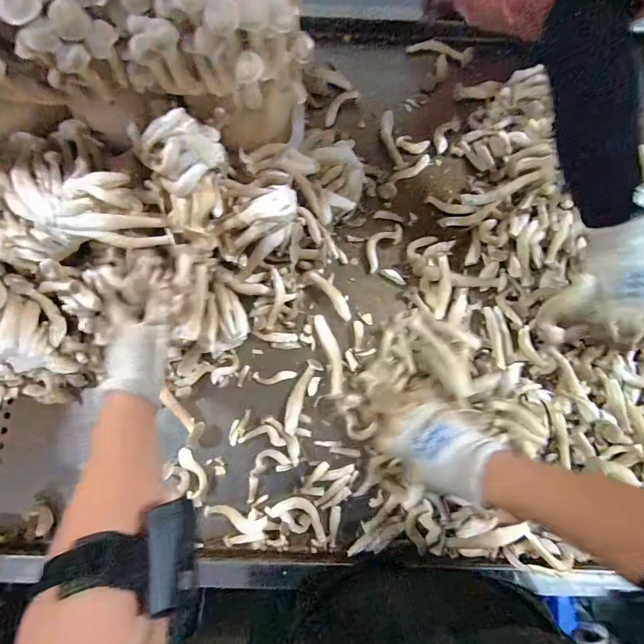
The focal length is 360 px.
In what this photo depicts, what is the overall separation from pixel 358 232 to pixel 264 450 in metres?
0.36

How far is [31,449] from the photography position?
511 millimetres

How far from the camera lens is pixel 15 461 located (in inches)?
19.47

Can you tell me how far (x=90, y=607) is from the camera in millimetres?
243

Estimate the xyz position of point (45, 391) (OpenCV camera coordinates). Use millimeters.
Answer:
(-385, 97, 495)

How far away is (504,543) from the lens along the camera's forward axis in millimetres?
466

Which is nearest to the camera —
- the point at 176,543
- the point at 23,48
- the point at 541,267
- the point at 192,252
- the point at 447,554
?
the point at 176,543

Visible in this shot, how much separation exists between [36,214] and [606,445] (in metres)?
0.78

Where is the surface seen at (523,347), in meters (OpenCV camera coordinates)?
(0.291, 0.038, 0.514)

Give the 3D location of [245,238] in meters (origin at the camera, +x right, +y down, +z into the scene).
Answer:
(-0.094, -0.103, 0.439)

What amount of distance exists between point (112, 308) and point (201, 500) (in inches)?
10.75

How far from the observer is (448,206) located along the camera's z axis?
562 millimetres

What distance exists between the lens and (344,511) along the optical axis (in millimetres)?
475

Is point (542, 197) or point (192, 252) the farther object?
point (542, 197)

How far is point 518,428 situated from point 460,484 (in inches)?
5.67

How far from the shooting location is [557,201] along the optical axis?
521 mm

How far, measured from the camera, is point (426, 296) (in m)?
0.53

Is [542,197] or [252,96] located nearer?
[252,96]

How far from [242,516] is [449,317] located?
393 mm

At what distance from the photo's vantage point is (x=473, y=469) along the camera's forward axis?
371 millimetres

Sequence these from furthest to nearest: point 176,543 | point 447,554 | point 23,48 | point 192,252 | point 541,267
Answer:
point 541,267
point 447,554
point 192,252
point 23,48
point 176,543

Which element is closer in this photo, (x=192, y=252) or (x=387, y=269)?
(x=192, y=252)

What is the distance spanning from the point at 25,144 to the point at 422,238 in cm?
52.4
